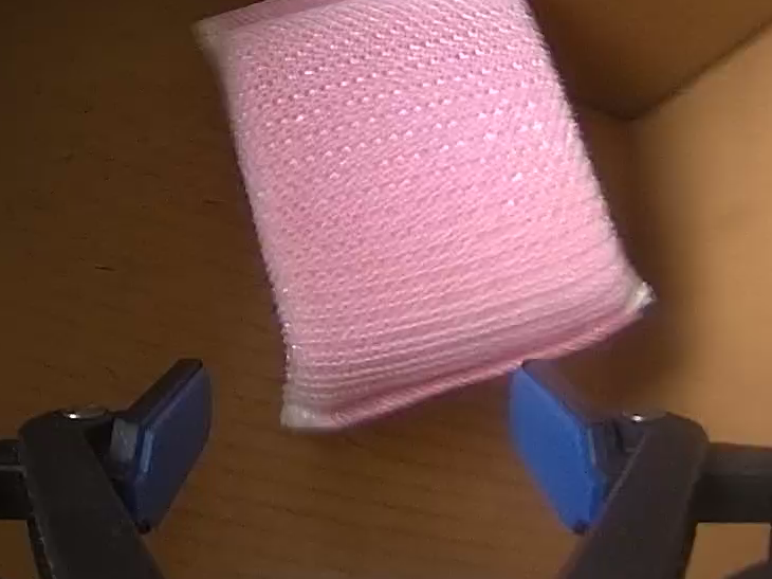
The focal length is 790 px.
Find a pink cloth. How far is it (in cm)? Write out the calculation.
Location: (435, 227)
Edges: (257, 229), (575, 126)
Apparent size = sqrt((575 - 257)^2 + (229 - 126)^2) = 334 px
Physical size: about 8.6 cm
Distance from the camera = focal length * physical size / apparent size = 790 * 8.6 / 334 = 20.3 cm
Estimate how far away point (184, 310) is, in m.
0.205
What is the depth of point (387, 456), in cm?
20.7
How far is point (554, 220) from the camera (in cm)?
19.5
